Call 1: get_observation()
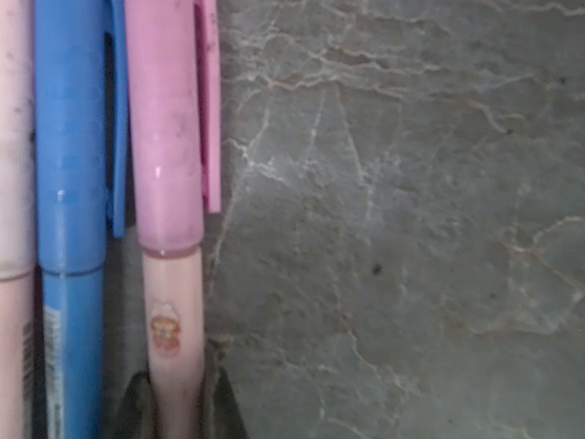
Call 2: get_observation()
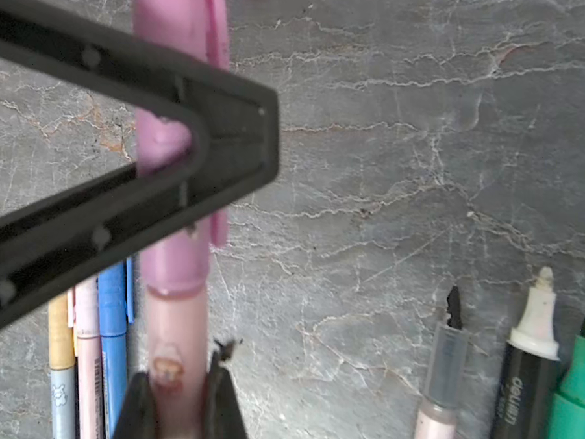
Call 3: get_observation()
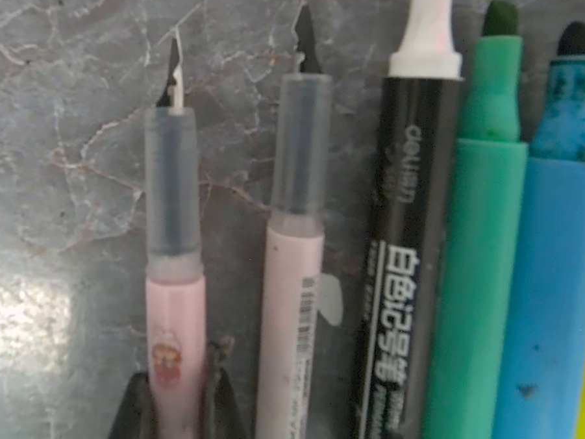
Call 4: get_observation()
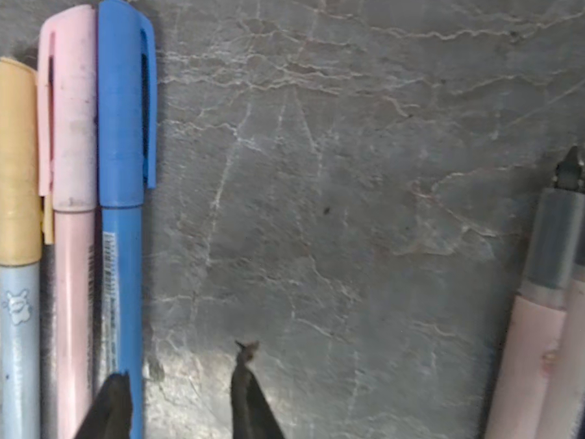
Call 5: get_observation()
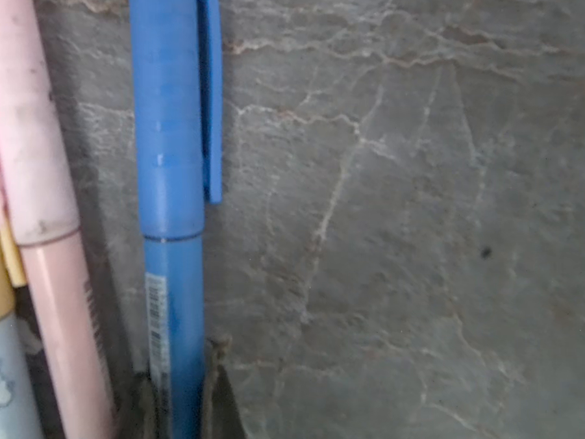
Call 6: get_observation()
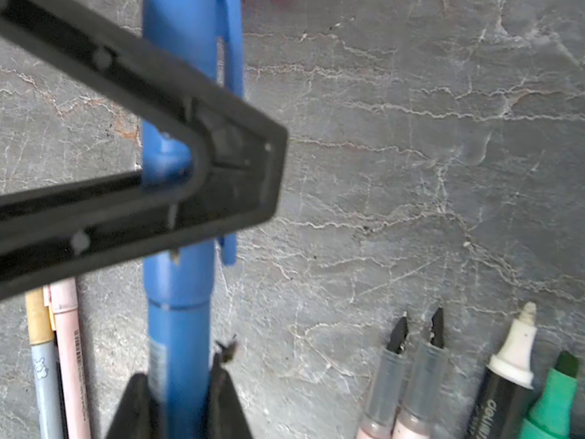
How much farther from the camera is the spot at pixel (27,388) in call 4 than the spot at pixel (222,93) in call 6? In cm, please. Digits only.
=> 5.8
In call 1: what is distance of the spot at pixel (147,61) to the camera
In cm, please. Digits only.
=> 7.5
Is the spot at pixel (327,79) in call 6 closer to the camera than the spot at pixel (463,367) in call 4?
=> No
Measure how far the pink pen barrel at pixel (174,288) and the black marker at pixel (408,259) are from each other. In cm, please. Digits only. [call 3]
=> 4.6
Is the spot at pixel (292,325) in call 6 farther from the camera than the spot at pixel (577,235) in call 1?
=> Yes
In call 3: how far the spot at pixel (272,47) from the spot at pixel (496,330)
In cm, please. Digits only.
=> 7.0
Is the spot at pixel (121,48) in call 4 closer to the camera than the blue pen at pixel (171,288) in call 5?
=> No
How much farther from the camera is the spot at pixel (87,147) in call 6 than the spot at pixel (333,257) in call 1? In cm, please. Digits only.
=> 12.8
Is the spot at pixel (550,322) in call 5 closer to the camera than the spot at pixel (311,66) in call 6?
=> Yes
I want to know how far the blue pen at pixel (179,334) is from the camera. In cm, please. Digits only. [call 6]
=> 8.6
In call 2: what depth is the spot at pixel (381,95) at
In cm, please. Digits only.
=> 19.9
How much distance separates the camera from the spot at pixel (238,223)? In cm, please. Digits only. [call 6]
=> 7.3
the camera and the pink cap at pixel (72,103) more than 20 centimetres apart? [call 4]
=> No
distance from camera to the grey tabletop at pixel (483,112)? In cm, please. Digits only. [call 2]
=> 19.3
